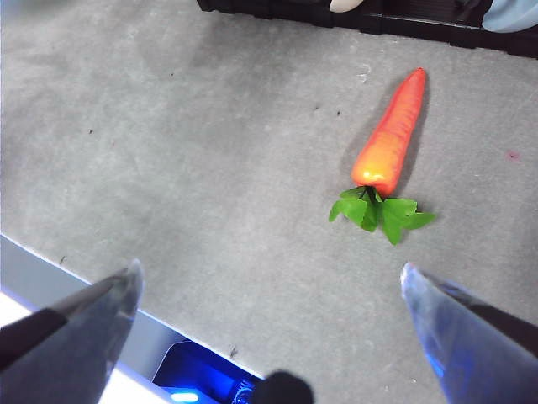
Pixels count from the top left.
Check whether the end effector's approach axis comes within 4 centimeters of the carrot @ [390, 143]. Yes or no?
No.
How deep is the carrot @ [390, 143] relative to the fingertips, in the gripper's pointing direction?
20.5 centimeters.
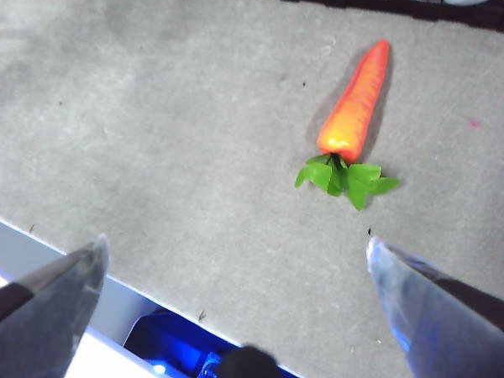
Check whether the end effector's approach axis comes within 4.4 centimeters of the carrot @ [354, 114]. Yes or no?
No.
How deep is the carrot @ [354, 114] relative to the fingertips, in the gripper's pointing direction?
21.2 centimeters.
